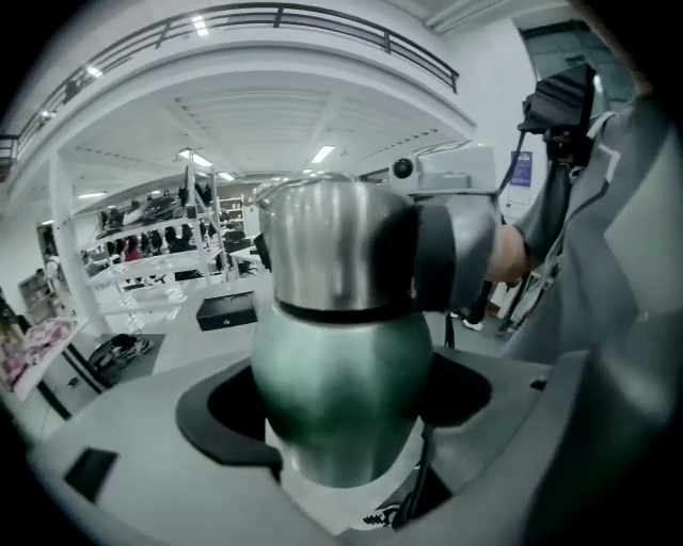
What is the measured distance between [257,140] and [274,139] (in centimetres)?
36.8

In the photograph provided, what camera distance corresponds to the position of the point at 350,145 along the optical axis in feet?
10.829

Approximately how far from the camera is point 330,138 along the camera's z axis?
9.393 ft

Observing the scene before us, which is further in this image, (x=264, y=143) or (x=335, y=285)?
(x=264, y=143)

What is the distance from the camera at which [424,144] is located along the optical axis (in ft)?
8.076

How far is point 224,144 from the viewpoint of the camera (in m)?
2.459

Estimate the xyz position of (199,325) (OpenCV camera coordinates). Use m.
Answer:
(-0.624, 0.250, 0.554)

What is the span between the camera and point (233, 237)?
2.685 m

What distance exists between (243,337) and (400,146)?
4.291 m

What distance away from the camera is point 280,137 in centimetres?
262.2

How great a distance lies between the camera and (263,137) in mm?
2498

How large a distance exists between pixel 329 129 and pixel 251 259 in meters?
2.753

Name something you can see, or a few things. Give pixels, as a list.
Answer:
- lid (327, 246)

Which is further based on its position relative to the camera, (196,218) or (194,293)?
(196,218)

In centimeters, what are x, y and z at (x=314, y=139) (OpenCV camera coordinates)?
(-49.3, -248.8, 254.6)

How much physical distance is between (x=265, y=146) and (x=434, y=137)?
11.787ft

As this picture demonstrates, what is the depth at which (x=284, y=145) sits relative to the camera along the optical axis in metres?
3.090

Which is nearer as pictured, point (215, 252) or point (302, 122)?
point (215, 252)
